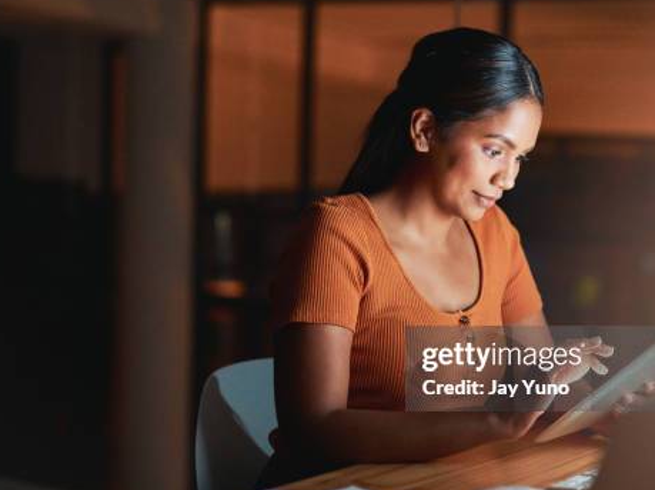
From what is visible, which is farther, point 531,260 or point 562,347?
point 531,260

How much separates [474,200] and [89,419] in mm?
4186

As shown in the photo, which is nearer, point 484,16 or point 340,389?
point 340,389

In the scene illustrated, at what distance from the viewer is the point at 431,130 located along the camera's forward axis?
1940 mm

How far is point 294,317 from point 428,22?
11.7 ft

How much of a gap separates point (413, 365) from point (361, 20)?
353 centimetres

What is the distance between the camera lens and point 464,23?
5.08 m

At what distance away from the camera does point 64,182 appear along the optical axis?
18.9 ft

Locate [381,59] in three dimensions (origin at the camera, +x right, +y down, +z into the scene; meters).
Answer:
(0.25, -0.87, 5.13)

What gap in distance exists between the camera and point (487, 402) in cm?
199

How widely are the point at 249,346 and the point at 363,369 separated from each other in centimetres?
358

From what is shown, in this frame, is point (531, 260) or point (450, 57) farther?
point (531, 260)

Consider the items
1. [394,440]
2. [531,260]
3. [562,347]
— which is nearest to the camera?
[394,440]

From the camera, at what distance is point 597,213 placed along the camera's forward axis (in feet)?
15.7

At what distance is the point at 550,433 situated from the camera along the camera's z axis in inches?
63.6

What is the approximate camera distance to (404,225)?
199cm

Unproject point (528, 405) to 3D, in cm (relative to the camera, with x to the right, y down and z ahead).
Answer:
(30, 24, 163)

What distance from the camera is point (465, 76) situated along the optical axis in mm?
1886

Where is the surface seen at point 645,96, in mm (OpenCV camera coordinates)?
(1357, -633, 4658)

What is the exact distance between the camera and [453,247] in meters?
2.07

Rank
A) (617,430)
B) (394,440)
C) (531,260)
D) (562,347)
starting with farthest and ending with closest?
(531,260), (562,347), (394,440), (617,430)

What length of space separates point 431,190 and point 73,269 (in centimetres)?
404

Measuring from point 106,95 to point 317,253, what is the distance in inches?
163
